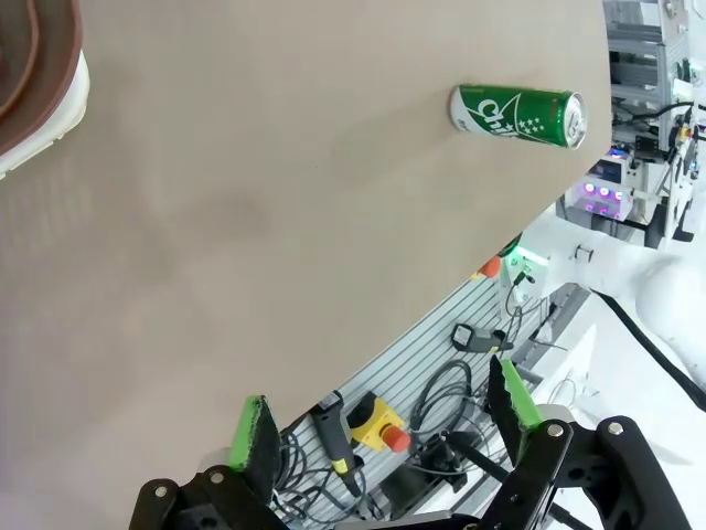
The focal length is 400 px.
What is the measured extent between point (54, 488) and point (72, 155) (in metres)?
0.292

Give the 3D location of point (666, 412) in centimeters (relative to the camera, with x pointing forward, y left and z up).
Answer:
(215.3, -227.2, -102.5)

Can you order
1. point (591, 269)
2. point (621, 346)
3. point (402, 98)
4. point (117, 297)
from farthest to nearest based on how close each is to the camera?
1. point (621, 346)
2. point (591, 269)
3. point (402, 98)
4. point (117, 297)

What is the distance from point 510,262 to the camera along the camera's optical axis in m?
0.784

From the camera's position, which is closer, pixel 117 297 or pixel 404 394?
pixel 117 297

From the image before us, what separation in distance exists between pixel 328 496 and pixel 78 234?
2.135ft

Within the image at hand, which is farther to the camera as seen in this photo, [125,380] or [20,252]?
[125,380]

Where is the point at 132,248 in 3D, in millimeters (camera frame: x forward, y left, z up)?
(249, 154, 15)

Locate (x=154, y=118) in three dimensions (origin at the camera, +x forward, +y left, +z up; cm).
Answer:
(22.7, 13.1, 10.0)

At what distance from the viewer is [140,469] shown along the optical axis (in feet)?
1.001

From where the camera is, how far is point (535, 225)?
747 mm

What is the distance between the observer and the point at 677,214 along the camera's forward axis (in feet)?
6.395

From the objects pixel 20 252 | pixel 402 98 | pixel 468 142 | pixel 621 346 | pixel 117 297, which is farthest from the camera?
pixel 621 346

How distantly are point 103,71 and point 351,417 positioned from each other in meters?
0.623

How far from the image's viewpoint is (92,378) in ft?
0.836

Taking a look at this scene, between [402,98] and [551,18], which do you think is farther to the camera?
[551,18]

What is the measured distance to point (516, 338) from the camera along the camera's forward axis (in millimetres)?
958

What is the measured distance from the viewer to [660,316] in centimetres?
52.6

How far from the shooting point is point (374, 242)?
38.2 cm

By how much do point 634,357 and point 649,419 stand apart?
57.3cm

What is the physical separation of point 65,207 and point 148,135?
0.073 meters

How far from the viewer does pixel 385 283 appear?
1.351ft

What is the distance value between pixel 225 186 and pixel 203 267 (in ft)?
0.208
